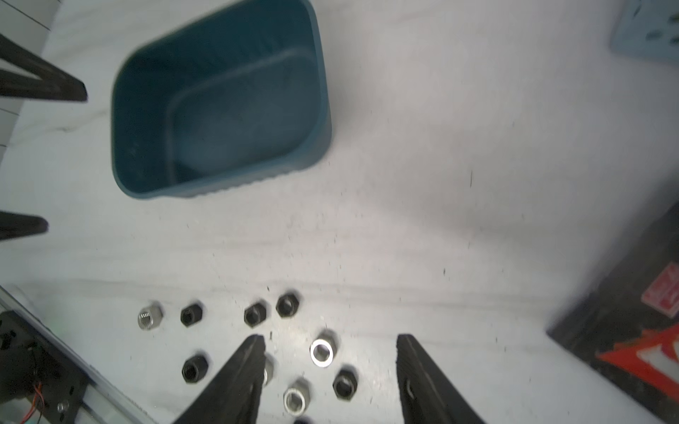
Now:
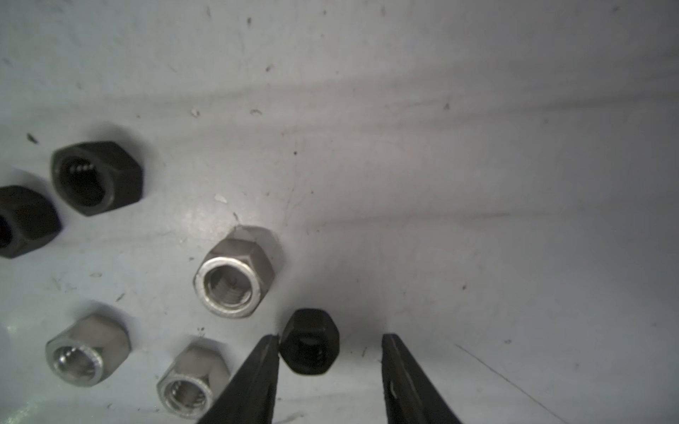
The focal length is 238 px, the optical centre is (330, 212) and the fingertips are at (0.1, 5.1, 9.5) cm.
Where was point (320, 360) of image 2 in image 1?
[351, 394]
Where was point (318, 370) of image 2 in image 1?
[347, 397]
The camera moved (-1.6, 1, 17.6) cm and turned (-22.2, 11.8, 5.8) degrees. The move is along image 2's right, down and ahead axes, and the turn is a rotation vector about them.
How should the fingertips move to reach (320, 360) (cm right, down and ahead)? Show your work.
Match in image 1: (351, 394)
Lens distortion: small, but non-square pixels can throw off triangulation
Depth ≈ 9.0 cm
Right of the camera ≈ -0.4 cm
Down from the camera ≈ 5.2 cm
Offset = (right, down, depth) − fingertips = (-0.4, 5.2, 9.0) − (0.1, 5.1, 9.5) = (-0.5, 0.1, -0.5) cm
Between the fingers? yes
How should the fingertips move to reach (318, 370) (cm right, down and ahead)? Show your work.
Match in image 1: (347, 397)
Lens distortion: small, but non-square pixels can throw off triangulation
Depth ≈ 8.9 cm
Right of the camera ≈ -0.5 cm
Down from the camera ≈ 5.6 cm
Offset = (right, down, depth) − fingertips = (-0.5, 5.6, 8.9) − (0.1, 5.1, 9.5) = (-0.6, 0.5, -0.6) cm
Between the fingers? yes
